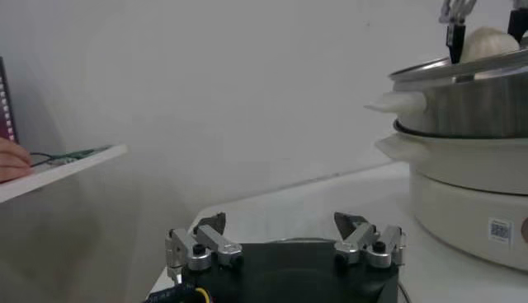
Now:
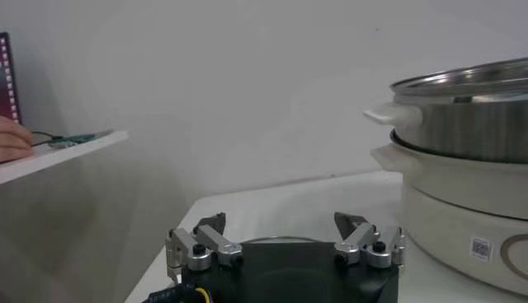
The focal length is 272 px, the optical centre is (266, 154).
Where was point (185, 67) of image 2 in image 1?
[180, 76]
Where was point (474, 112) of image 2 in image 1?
[478, 90]
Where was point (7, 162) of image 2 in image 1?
[5, 182]
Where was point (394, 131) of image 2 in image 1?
[397, 120]
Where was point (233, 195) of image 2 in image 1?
[238, 202]
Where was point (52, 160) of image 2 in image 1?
[51, 177]
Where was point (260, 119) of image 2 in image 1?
[259, 123]
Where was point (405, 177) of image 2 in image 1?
[412, 166]
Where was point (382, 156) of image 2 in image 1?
[387, 146]
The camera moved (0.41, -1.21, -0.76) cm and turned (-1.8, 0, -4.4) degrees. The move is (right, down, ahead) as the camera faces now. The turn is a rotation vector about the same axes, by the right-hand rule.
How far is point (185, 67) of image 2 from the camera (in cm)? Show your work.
In image 1: (180, 76)
Lens distortion: small
Without the rotation = (180, 76) rotated by (1.8, 0, 4.4) degrees = (186, 60)
Disparity in y = 60 - 67 = -7 px, too small to triangulate
Depth ≈ 63.5 cm
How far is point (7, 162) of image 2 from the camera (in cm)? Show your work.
In image 1: (5, 182)
Lens distortion: small
Without the rotation = (5, 182) rotated by (1.8, 0, 4.4) degrees = (4, 153)
Disparity in y = 153 - 162 = -9 px, too small to triangulate
Depth ≈ 37.3 cm
